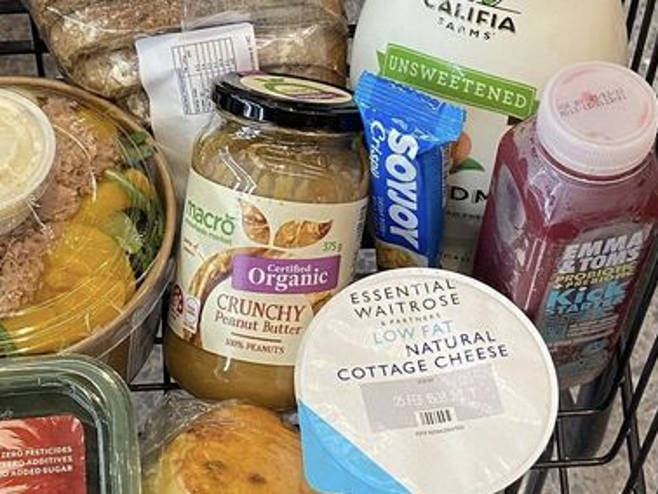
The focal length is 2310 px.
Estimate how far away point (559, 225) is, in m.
0.851
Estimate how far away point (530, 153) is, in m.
0.863
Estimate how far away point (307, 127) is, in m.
0.880
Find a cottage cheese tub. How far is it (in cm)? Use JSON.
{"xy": [422, 404], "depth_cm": 84.6}
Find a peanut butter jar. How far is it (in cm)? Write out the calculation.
Pixel: (263, 233)
Opposite edges: (221, 397), (302, 80)
Span in pixels = √((302 − 221)² + (397 − 80)²) = 327 px
Physical span ≈ 12.7 cm
Depth = focal length × physical span ÷ span in pixels = 2310 × 12.7 ÷ 327 = 89.7 cm
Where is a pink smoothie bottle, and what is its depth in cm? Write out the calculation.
Pixel: (577, 213)
Opposite edges: (563, 387), (597, 63)
Span in pixels = √((597 − 563)² + (387 − 63)²) = 326 px
Physical span ≈ 12.1 cm
Depth = focal length × physical span ÷ span in pixels = 2310 × 12.1 ÷ 326 = 85.7 cm
